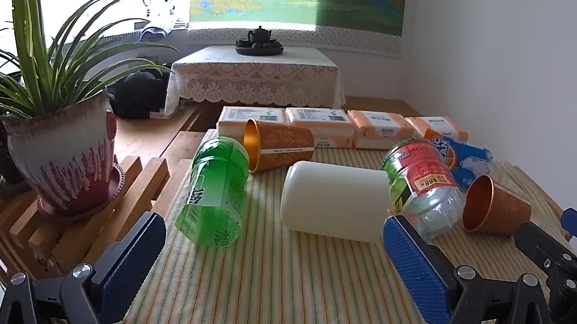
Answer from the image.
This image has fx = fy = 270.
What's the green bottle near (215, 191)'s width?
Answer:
About 58 millimeters
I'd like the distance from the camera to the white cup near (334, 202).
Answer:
About 233 millimeters
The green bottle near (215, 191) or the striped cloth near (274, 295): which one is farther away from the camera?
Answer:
The green bottle
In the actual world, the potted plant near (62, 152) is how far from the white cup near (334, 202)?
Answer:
About 287 millimeters
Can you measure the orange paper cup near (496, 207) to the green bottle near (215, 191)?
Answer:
About 308 millimeters
